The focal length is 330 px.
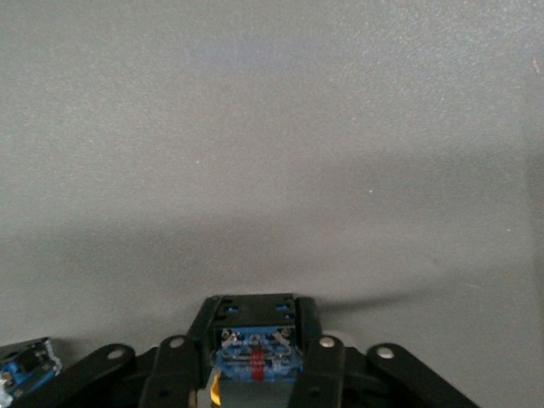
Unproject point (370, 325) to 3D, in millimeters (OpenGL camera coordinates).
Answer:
(46, -58, -157)

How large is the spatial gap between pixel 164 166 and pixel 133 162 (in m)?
0.014

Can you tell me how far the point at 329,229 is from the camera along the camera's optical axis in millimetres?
150

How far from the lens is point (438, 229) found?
0.148 metres

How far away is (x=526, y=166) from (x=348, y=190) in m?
0.078

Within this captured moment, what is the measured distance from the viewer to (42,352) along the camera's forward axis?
159mm

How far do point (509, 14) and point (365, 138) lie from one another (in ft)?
0.242

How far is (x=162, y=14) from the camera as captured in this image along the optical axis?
136mm

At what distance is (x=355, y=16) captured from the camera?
0.439ft

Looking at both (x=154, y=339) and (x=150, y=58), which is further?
(x=154, y=339)

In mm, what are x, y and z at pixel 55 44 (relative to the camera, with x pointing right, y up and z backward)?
(-94, 69, -140)

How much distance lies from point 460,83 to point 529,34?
0.032 meters

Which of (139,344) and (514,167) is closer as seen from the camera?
(514,167)

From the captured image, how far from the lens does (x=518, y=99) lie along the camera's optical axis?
0.137 meters

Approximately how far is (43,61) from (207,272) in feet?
0.385

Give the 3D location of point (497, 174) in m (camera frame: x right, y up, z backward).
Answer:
(0.098, 0.013, -0.143)

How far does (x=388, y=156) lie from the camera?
0.143m

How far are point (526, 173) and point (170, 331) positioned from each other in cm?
18.0

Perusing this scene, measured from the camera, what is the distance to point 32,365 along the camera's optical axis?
15.2cm

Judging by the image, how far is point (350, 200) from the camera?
0.483 ft

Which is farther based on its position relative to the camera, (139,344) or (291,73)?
(139,344)
